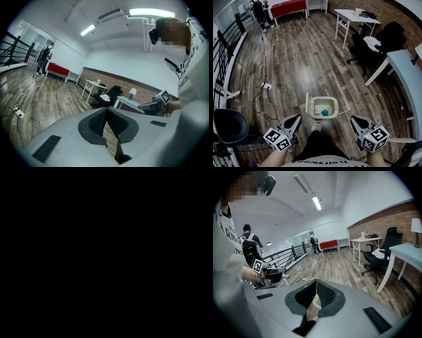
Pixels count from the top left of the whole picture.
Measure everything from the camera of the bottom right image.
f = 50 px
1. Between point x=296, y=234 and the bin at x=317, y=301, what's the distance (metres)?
4.846 m
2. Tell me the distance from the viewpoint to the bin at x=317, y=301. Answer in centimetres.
69.4 cm
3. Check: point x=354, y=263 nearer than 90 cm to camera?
No
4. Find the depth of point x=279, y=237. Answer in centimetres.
435.5 cm
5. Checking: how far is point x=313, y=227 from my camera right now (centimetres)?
356.8 cm
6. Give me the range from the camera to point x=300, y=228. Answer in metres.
3.794 m
